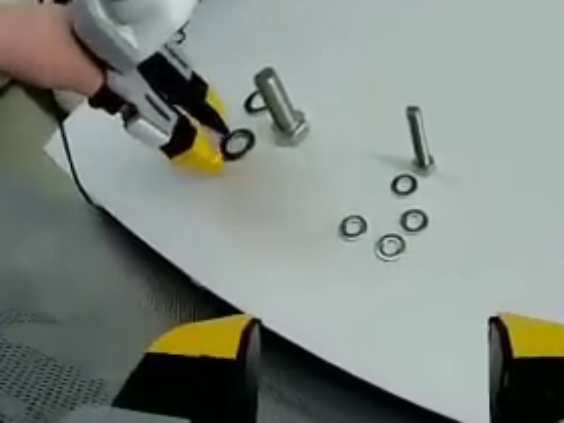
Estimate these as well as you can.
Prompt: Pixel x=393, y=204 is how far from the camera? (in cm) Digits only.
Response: 29.1

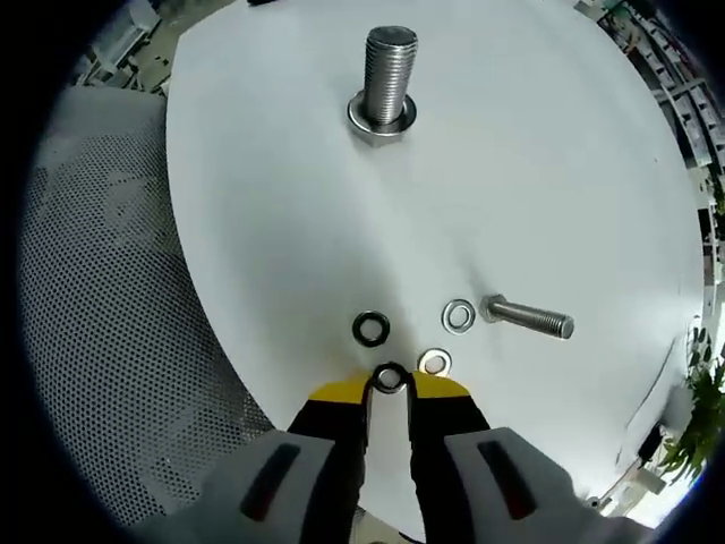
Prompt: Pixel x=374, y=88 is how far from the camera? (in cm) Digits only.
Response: 8.3

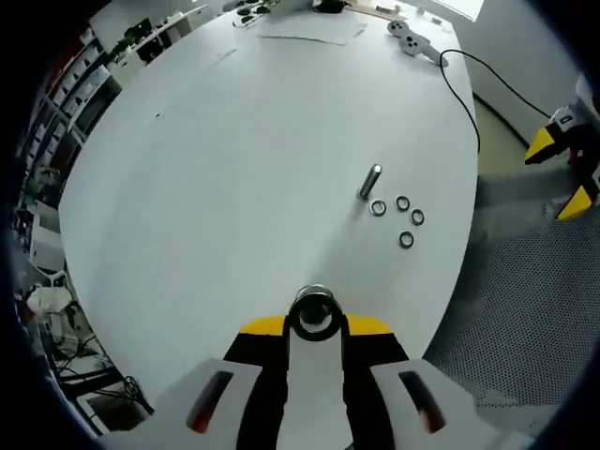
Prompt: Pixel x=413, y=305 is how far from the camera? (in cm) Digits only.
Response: 18.8

